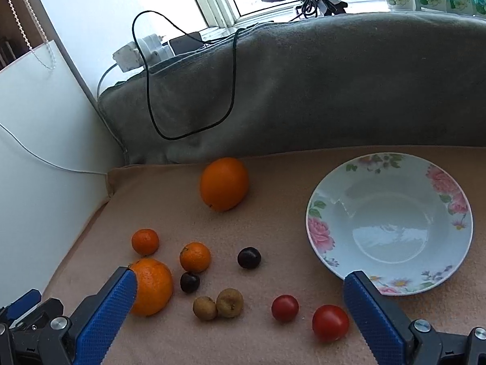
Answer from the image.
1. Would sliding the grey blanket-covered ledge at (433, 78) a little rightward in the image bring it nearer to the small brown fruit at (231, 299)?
No.
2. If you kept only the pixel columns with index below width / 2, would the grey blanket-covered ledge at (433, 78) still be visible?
No.
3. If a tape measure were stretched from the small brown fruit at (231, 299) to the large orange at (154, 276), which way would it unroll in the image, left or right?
Left.
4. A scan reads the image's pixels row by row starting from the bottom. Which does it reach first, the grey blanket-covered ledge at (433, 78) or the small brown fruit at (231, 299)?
The small brown fruit.
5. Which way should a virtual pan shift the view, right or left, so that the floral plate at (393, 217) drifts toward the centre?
Right.
